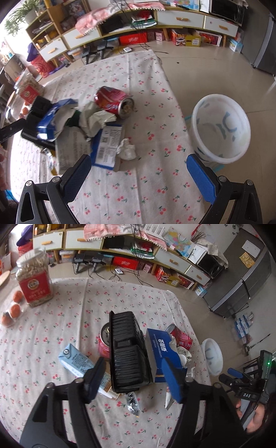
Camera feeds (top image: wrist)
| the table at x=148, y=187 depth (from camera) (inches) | 6.8 |
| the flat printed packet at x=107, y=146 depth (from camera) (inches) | 8.0 |
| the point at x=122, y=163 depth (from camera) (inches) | 8.0 |
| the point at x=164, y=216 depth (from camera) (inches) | 5.4 |
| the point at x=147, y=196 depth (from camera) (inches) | 6.4 |
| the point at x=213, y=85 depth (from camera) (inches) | 26.0 |
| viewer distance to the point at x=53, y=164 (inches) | 7.8 |
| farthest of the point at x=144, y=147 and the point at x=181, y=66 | point at x=181, y=66 |
